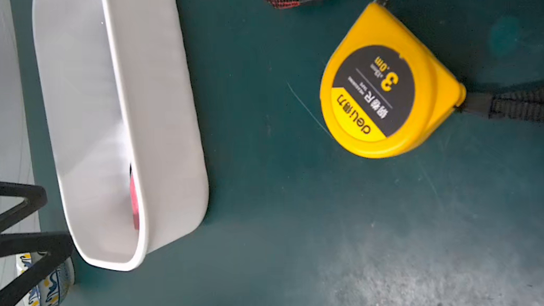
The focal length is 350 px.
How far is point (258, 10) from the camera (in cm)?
23.6
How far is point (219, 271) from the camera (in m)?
0.291
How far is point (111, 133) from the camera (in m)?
0.365
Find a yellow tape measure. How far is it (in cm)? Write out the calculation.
Pixel: (391, 92)
Opposite edges: (338, 48), (425, 139)
Apparent size = √((425 - 338)² + (139 - 48)²) = 126 px
Real size ≈ 5.6 cm
Distance from the camera = focal length × real size / apparent size = 350 × 5.6 / 126 = 15.6 cm
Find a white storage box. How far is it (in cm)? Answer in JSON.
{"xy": [121, 103], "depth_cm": 22.8}
